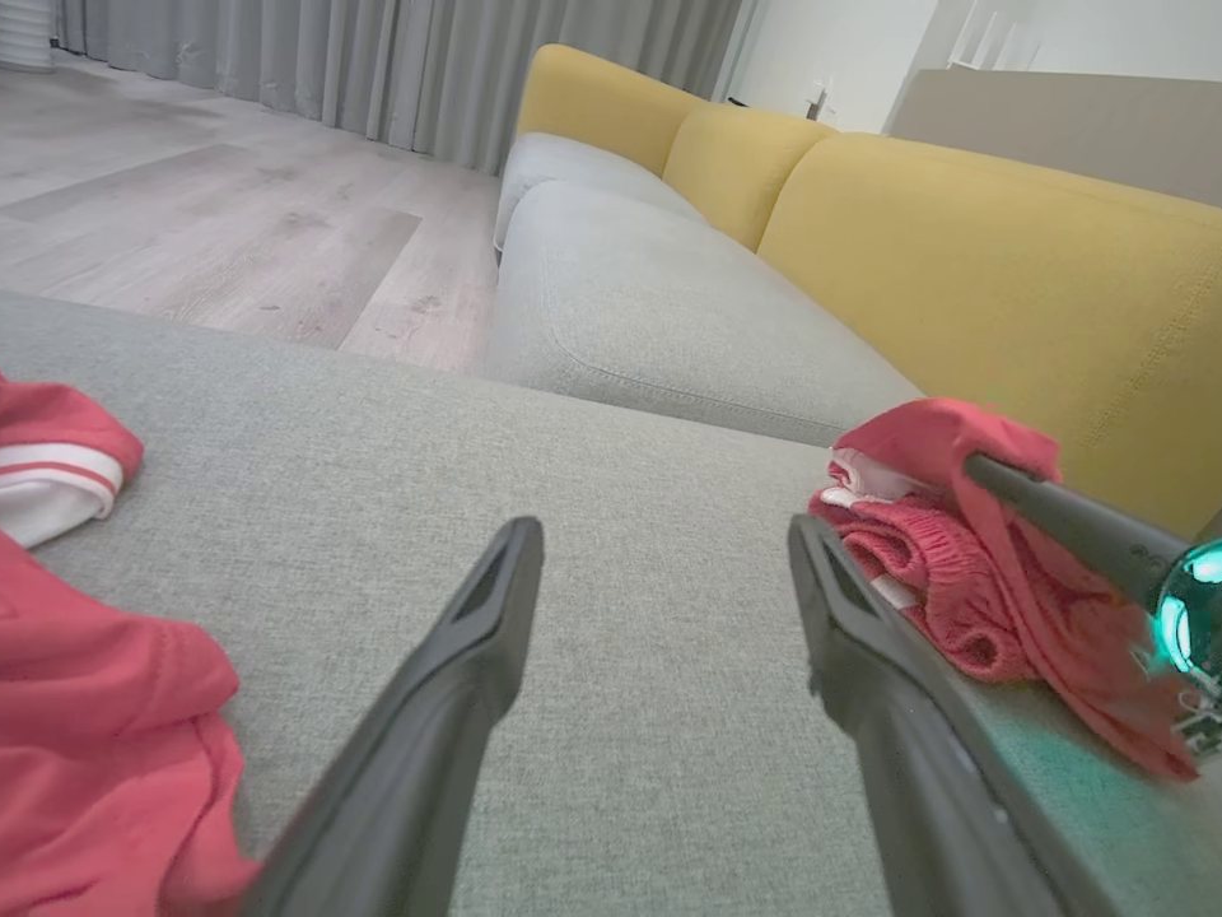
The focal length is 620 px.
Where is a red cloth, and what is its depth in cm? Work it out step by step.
Position in the image: (1025, 619)
Edge pixels: (875, 419), (1172, 727)
Apparent size = sqrt((1172 - 875)**2 + (727 - 419)**2) = 428 px
True size ~ 17.1 cm
Depth = focal length * true size / apparent size = 620 * 17.1 / 428 = 24.8 cm
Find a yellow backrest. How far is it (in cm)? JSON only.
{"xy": [1076, 301], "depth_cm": 72.8}
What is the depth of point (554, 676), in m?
0.199
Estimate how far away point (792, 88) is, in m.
2.314
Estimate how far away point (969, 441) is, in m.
0.254
